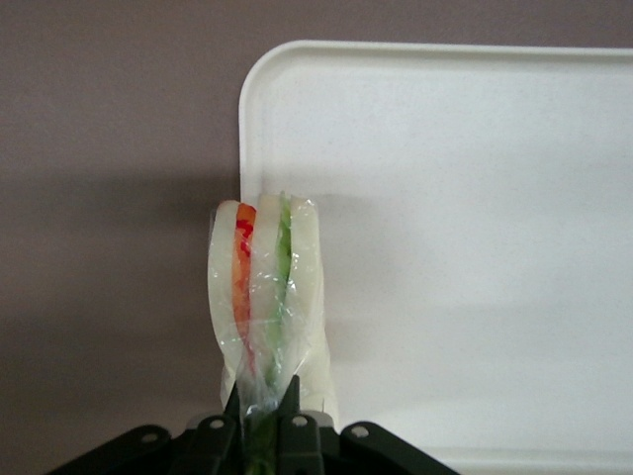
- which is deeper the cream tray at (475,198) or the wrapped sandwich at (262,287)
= cream tray
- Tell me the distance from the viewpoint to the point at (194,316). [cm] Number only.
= 23.7
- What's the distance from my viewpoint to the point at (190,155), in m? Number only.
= 0.214
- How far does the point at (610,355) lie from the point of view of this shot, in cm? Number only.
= 24.0
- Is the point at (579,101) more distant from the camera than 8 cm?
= yep
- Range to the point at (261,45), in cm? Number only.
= 20.0
